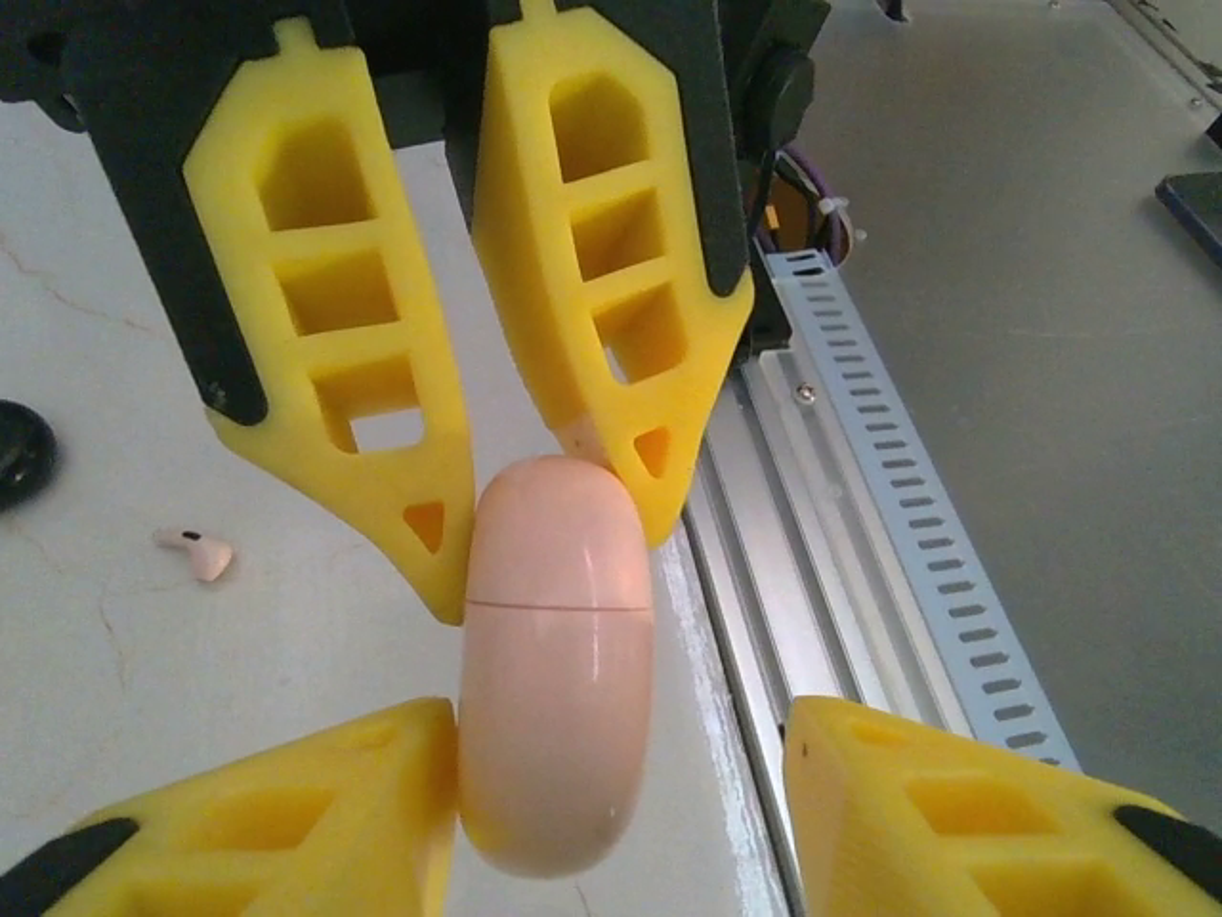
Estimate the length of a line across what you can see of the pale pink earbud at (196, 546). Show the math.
Real span: about 2.2 cm
Opposite edges: (179, 531), (223, 571)
Apparent span = sqrt((223 - 179)^2 + (571 - 531)^2) = 59 px
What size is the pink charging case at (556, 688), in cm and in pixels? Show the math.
Real span: about 4.4 cm
Opposite edges: (541, 875), (575, 460)
Apparent span = sqrt((575 - 541)^2 + (875 - 460)^2) = 416 px
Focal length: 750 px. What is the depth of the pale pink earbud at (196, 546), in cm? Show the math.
Distance = focal length * real span / apparent span = 750 * 2.2 / 59 = 28.0 cm
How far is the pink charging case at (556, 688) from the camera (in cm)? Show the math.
Distance = focal length * real span / apparent span = 750 * 4.4 / 416 = 7.9 cm
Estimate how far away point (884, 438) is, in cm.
37.2
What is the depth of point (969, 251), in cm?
46.6
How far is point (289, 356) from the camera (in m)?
0.077
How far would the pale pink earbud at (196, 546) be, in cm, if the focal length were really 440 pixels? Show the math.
Distance = focal length * real span / apparent span = 440 * 2.2 / 59 = 16.4 cm
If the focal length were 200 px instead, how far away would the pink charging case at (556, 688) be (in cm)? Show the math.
Distance = focal length * real span / apparent span = 200 * 4.4 / 416 = 2.1 cm
